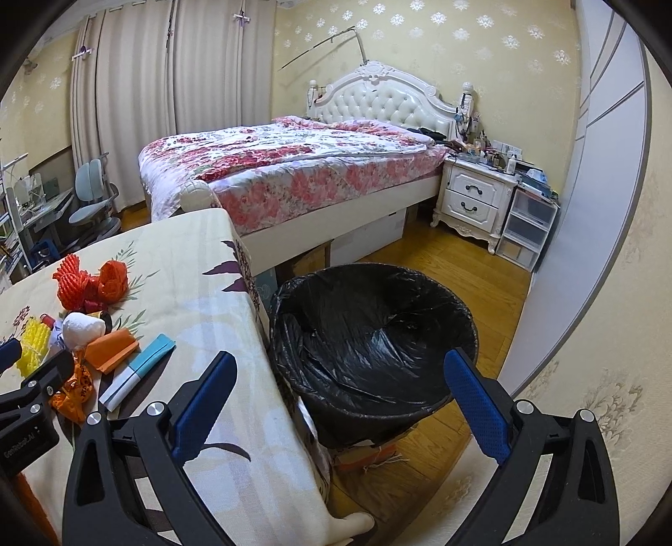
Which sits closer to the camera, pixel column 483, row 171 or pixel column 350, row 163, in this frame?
pixel column 350, row 163
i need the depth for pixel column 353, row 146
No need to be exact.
3 ft
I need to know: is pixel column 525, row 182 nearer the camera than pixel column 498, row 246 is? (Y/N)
Y
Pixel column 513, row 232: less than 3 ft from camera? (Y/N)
N
